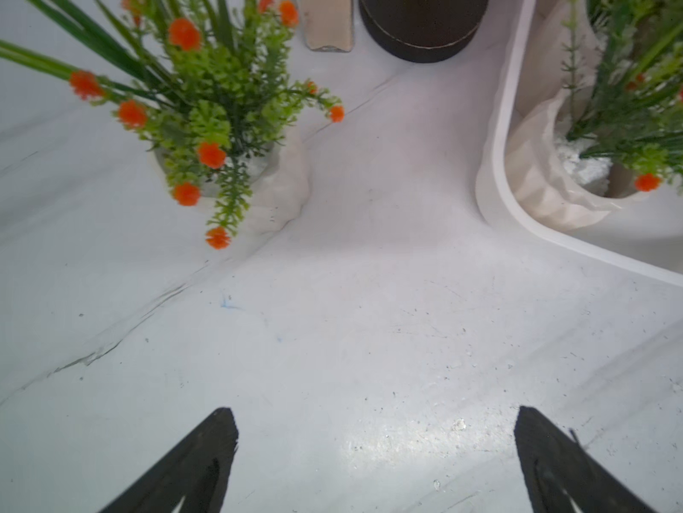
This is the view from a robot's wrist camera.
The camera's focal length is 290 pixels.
**The potted gypsophila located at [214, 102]'s position minus the fingertip position, in camera axes x right, y down, z forward, units of meters: what is it?**
[-0.064, -0.111, 0.024]

